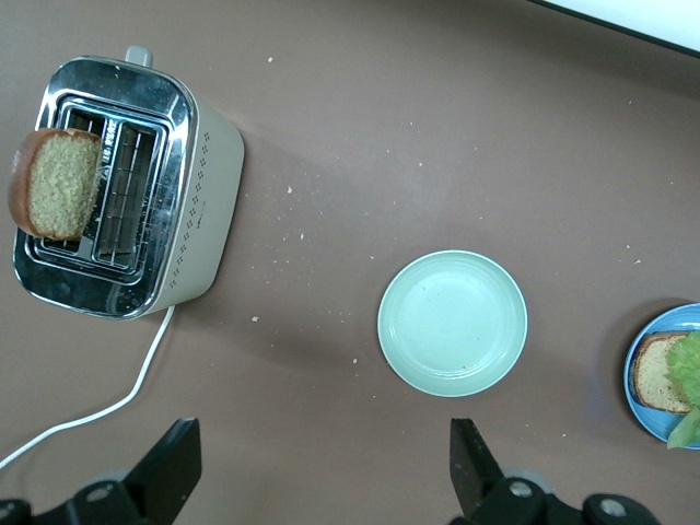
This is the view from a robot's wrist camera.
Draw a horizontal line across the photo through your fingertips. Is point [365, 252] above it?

yes

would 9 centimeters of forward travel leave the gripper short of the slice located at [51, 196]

yes

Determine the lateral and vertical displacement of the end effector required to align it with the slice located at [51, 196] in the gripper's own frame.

left: 26.6 centimeters, up: 10.7 centimeters

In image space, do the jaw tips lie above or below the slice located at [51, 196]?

below

